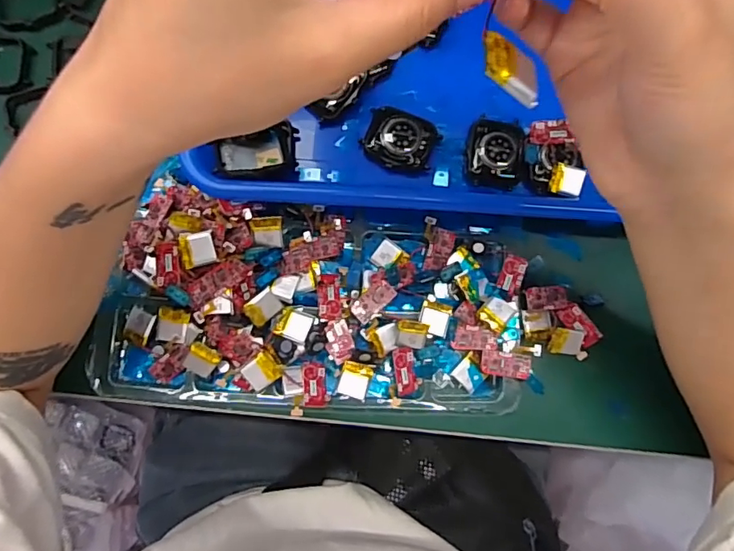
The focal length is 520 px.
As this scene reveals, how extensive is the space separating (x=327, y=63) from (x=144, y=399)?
265mm

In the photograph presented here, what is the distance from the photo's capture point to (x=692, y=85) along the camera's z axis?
0.513ft

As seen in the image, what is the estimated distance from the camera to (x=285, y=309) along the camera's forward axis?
1.053ft

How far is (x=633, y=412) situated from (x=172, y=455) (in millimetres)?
421

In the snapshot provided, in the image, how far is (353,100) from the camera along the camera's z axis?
325 millimetres

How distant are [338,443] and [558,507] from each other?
0.367 m

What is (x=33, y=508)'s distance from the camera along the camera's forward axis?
9.26 inches

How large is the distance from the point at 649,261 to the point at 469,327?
11.8cm

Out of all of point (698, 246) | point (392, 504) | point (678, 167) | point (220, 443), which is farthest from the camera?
point (220, 443)

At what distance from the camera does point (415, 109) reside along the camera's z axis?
33.9cm

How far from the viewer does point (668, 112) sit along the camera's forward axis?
0.546 feet

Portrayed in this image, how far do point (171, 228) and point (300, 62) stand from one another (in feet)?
0.632

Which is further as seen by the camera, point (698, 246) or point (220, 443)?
point (220, 443)

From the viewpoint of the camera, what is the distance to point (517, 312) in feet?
1.086

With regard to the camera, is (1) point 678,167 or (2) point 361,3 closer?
(2) point 361,3

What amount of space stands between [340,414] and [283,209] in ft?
0.439

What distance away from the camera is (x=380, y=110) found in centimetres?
33.1

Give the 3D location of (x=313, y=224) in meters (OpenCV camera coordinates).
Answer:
(-0.034, -0.032, 0.327)

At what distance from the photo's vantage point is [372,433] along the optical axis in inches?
18.58

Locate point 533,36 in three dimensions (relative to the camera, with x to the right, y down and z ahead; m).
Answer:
(0.069, -0.100, 0.218)

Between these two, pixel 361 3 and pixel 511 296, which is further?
pixel 511 296

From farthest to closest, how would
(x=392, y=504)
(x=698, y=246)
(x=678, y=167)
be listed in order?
1. (x=392, y=504)
2. (x=698, y=246)
3. (x=678, y=167)

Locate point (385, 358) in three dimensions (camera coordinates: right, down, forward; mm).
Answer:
(12, 53, 332)
